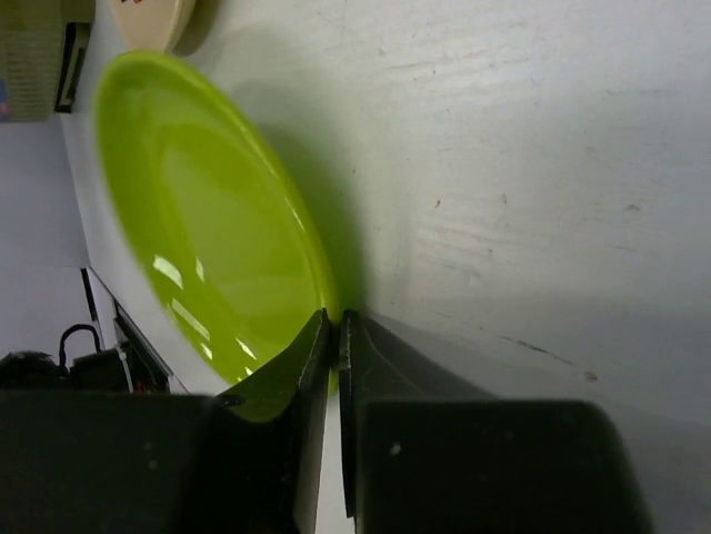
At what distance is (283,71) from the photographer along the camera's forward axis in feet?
0.499

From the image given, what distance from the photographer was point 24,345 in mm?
708

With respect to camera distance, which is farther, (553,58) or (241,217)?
(241,217)

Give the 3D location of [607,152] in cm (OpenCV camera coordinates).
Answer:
(4.5, -2.1, 7.7)

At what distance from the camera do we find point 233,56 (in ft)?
0.585

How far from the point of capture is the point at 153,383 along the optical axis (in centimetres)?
45.4

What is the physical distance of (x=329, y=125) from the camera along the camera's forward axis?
0.138 metres

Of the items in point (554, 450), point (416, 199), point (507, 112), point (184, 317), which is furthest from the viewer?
point (184, 317)

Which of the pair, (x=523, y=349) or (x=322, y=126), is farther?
(x=322, y=126)

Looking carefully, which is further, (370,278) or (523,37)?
(370,278)

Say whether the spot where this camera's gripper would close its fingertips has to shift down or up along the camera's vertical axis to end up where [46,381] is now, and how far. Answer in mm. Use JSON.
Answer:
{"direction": "down", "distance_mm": 93}

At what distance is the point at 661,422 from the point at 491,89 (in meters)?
0.073

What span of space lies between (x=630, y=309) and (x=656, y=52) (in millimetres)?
43

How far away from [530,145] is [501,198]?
0.013m

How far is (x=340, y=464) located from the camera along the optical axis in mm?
177

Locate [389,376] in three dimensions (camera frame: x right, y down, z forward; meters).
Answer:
(0.007, 0.021, 0.091)

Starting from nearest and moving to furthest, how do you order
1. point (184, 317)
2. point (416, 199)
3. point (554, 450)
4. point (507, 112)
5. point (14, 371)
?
point (554, 450)
point (507, 112)
point (416, 199)
point (184, 317)
point (14, 371)

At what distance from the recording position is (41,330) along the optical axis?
71.8cm

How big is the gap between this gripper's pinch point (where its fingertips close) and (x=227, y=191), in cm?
8.0

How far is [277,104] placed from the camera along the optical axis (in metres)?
0.160

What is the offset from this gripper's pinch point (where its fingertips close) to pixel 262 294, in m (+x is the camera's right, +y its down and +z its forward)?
(-0.034, -0.008, 0.041)

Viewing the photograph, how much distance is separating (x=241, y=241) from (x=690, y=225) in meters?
0.160

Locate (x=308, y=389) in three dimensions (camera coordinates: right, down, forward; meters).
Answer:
(-0.010, 0.024, 0.091)

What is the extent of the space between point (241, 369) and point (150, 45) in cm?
16.4

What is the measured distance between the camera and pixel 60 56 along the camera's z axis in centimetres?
38.8

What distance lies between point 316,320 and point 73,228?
2.423ft

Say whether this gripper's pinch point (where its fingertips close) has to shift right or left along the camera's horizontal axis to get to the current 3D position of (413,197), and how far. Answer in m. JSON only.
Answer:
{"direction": "right", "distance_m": 0.022}
